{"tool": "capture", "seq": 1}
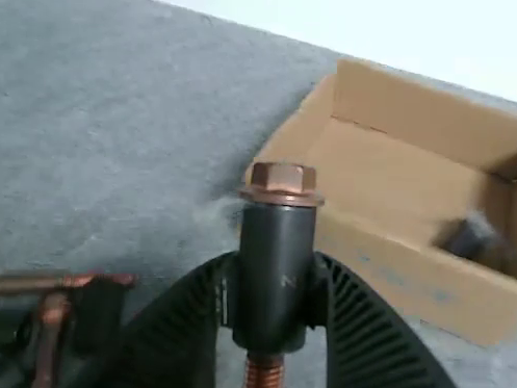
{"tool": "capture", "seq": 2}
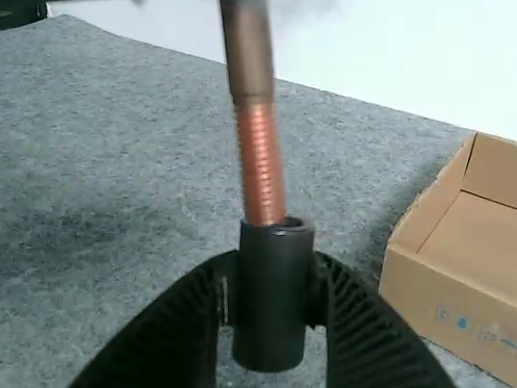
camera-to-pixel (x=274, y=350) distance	12 centimeters
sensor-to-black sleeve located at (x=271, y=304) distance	11 centimeters
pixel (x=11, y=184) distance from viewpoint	37 centimeters
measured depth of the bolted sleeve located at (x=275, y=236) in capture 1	11 centimeters
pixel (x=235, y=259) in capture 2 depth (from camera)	12 centimeters
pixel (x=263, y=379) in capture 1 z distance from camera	11 centimeters
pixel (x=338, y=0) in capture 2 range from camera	46 centimeters
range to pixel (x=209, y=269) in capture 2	11 centimeters
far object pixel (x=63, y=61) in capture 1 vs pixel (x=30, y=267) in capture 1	pixel (x=63, y=61) in capture 1
